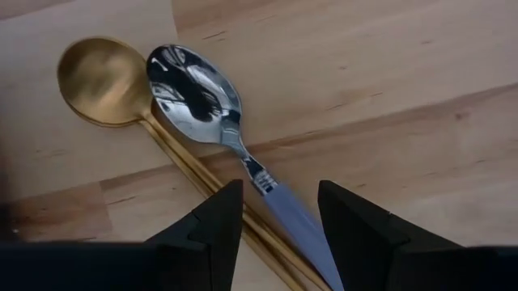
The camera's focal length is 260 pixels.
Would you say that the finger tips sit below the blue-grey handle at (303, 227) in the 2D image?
No.
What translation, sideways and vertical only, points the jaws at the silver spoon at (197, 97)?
3.9 cm left and 3.7 cm up.
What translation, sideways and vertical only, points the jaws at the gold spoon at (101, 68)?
8.1 cm left and 4.9 cm up.
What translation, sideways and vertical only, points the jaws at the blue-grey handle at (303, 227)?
1.1 cm right and 2.6 cm down.
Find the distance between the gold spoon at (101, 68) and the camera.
11.6 cm.
